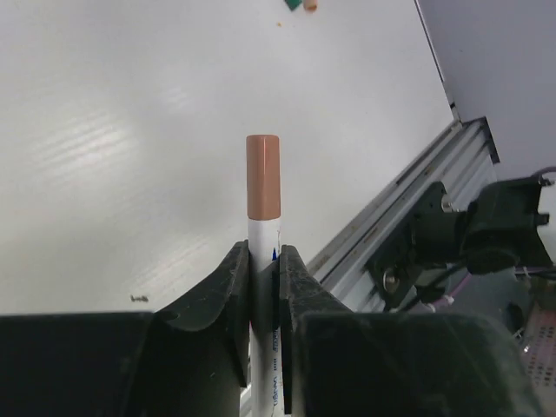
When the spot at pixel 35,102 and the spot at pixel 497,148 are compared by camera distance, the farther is the spot at pixel 497,148.
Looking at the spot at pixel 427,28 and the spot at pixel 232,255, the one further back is the spot at pixel 427,28.
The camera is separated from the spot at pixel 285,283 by 9.7 cm.
